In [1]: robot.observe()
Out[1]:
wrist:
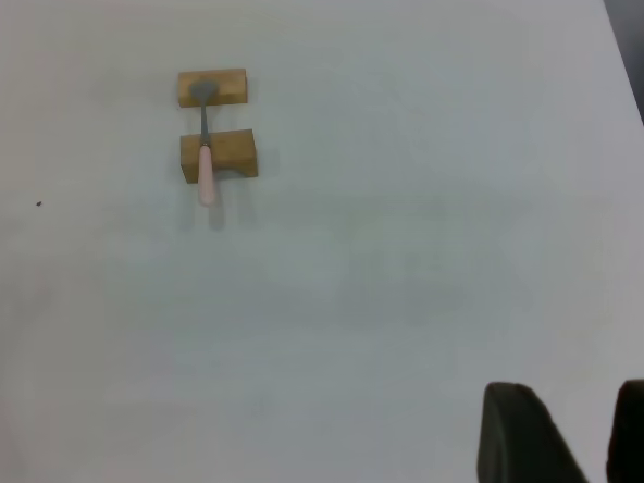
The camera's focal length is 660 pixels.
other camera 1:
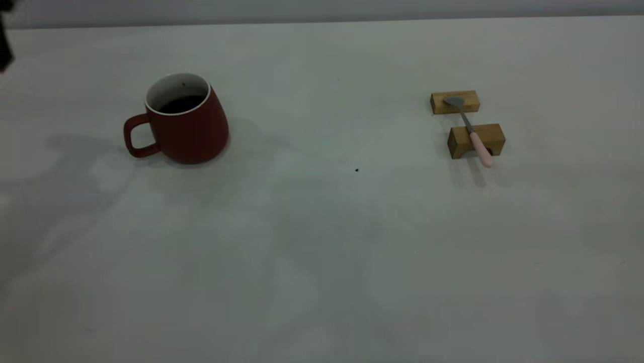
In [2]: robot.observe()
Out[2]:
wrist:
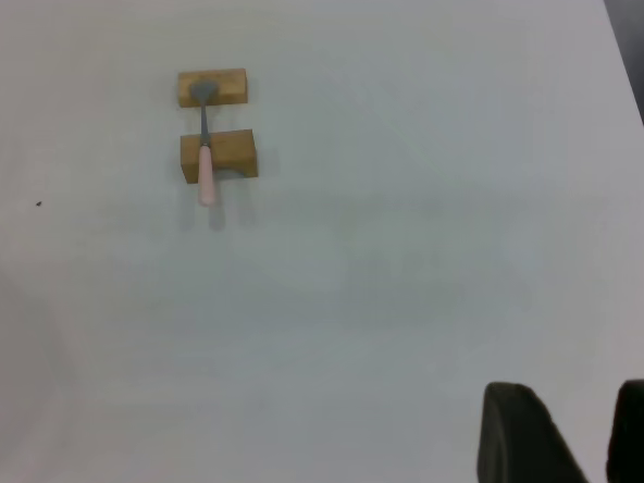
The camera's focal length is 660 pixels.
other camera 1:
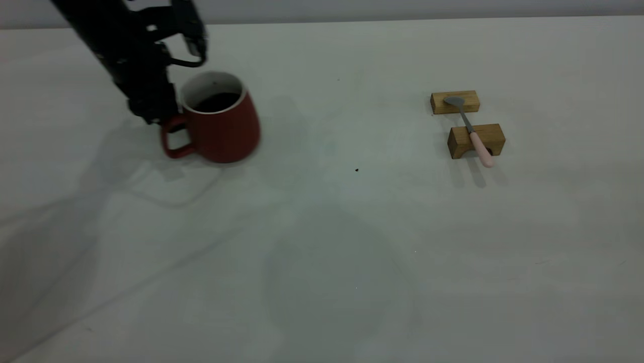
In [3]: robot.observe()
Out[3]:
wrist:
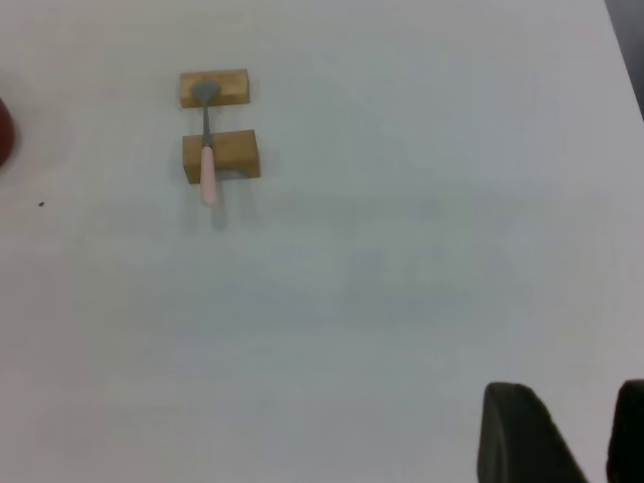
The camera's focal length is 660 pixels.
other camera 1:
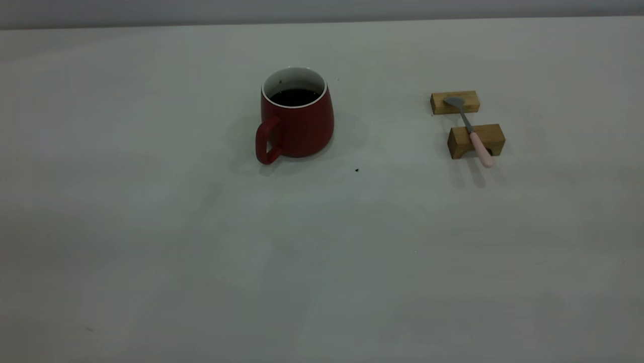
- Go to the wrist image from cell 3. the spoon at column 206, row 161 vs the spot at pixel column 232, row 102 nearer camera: the spoon at column 206, row 161
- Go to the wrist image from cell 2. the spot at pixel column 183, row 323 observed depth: 518 mm
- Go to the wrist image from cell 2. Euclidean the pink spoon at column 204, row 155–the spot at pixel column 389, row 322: 201 mm
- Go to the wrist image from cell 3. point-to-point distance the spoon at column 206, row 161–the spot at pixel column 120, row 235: 98 mm
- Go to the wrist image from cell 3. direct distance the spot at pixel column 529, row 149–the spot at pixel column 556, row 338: 180 mm
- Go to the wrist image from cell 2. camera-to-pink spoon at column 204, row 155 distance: 540 mm
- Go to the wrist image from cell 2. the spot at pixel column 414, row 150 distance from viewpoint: 602 mm
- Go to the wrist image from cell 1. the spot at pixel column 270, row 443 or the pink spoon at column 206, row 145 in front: the spot at pixel column 270, row 443
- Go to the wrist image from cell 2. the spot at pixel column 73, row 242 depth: 553 mm
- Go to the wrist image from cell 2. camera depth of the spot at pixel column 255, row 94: 631 mm
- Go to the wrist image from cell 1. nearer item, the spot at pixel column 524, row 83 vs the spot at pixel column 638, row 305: the spot at pixel column 638, row 305
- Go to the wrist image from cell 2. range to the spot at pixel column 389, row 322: 521 mm
